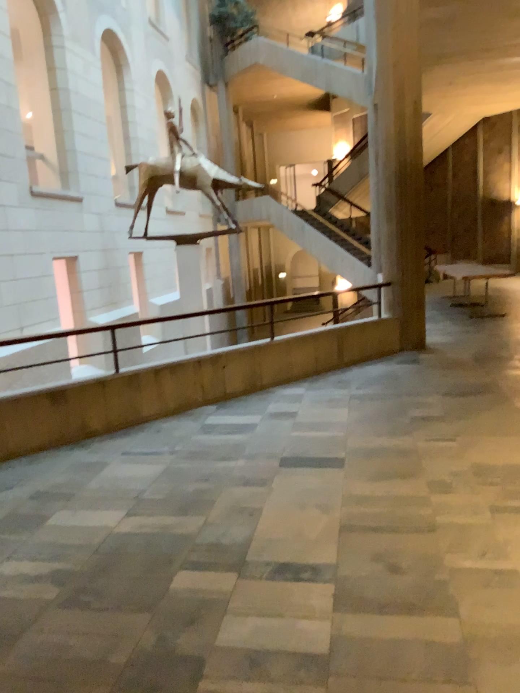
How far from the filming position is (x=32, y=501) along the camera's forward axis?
3.65m

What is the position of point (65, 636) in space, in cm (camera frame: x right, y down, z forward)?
(-80, 120, 235)

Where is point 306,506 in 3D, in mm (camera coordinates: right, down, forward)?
(263, 945, 3346)

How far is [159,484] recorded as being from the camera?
377 cm

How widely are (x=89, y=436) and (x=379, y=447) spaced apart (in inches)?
95.8

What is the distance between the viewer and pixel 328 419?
15.9 ft

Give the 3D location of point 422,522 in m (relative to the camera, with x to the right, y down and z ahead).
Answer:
(0.86, 0.95, 3.07)

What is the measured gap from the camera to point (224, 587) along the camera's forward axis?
8.50ft

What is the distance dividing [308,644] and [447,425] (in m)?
2.70

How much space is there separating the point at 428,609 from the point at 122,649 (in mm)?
1242

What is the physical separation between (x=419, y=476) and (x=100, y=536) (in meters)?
1.97

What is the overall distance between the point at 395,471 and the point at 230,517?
117 cm

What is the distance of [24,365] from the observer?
473cm

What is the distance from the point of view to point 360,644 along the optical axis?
219 cm

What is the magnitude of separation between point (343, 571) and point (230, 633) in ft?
2.11

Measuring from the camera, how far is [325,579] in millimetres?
2609

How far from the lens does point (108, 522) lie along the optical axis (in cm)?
329

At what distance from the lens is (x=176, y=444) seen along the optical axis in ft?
14.9
